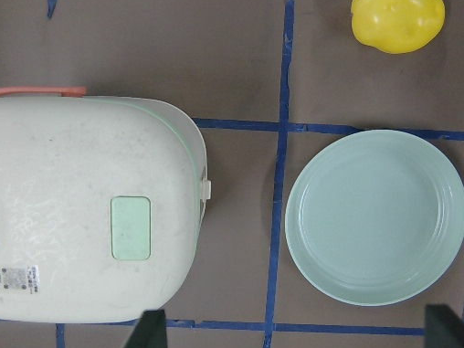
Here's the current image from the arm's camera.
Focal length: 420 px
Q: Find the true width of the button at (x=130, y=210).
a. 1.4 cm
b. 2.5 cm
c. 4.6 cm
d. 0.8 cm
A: b
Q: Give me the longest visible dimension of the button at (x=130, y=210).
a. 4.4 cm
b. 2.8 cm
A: a
